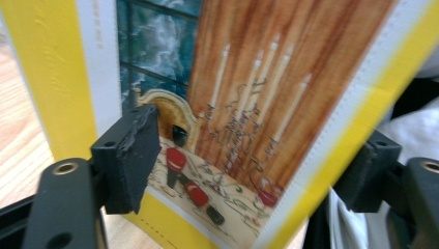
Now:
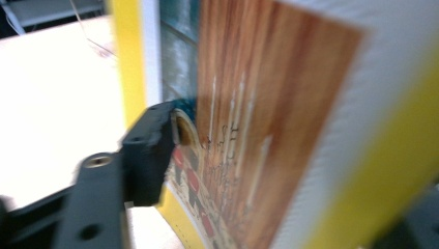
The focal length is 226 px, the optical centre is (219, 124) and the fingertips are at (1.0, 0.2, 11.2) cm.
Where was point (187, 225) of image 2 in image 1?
[163, 213]
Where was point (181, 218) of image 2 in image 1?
[154, 210]
